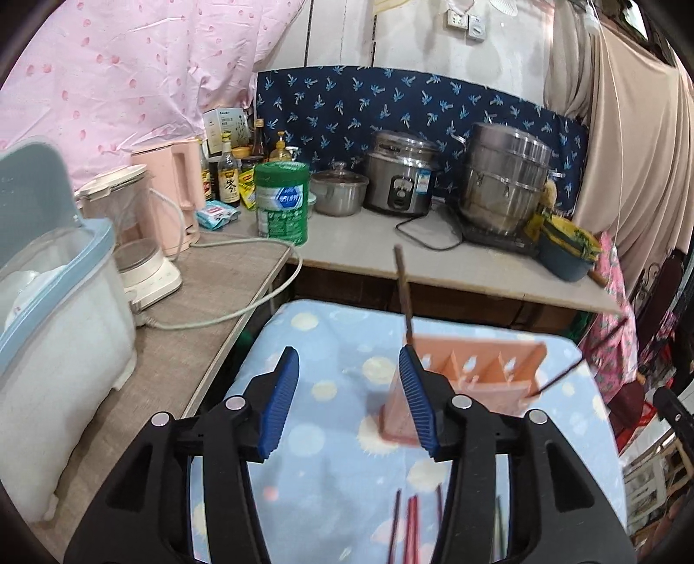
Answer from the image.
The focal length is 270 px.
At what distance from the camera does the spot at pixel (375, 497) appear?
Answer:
Somewhere near 23.3 centimeters.
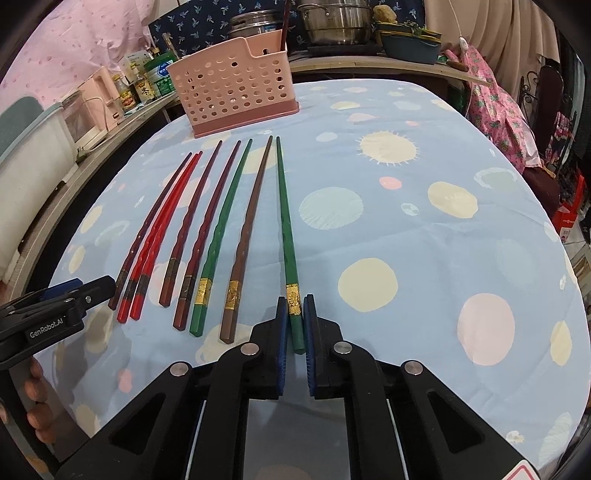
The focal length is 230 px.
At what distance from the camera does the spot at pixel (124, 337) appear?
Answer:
Somewhere near 13.5 centimeters.
